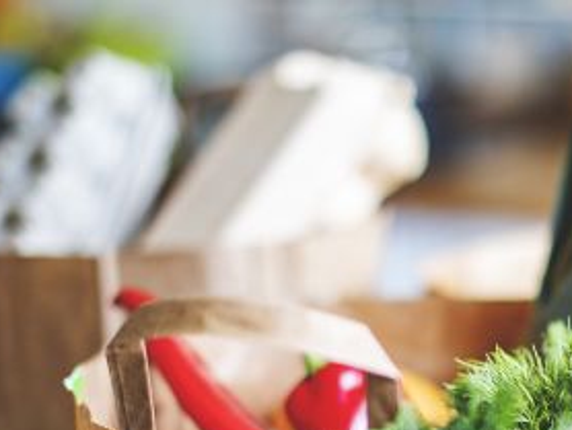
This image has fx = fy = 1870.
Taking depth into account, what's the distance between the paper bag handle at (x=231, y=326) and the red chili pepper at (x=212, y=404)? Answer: 14.3 centimetres
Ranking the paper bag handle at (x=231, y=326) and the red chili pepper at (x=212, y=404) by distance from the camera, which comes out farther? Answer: the red chili pepper
